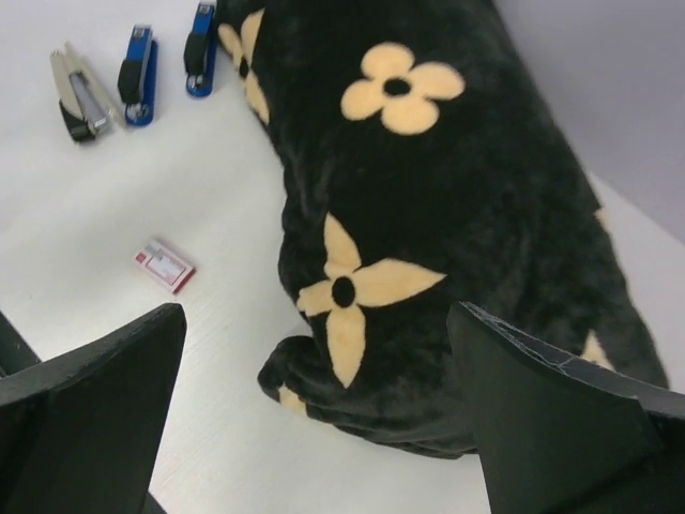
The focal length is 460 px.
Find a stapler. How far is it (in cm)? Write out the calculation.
Position in the image: (87, 104)
Endpoints: (59, 101), (98, 82)
Size in pixels = √((98 - 59)² + (101 - 82)²) = 43 px
True size ≈ 5.6 cm
Distance = focal length × true size / size in pixels = 460 × 5.6 / 43 = 59.9 cm
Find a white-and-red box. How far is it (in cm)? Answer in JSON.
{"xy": [160, 261], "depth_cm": 56.4}
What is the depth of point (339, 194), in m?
0.446
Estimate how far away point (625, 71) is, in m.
0.551
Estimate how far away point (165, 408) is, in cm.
13.1
